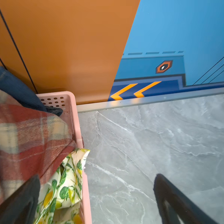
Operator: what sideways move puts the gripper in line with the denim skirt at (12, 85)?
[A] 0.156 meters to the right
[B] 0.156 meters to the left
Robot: [B] 0.156 meters to the left
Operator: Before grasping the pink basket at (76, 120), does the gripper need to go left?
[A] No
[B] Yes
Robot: [B] Yes
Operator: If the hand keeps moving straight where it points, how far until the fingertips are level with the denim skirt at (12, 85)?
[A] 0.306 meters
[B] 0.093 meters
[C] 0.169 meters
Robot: [C] 0.169 meters
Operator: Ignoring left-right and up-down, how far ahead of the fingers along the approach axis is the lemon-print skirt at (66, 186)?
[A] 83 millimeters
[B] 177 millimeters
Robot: [A] 83 millimeters
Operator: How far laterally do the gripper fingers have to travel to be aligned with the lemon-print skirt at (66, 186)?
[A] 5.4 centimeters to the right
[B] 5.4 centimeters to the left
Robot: [B] 5.4 centimeters to the left
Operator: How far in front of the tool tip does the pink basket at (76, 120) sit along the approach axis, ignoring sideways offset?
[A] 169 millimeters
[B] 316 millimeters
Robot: [A] 169 millimeters
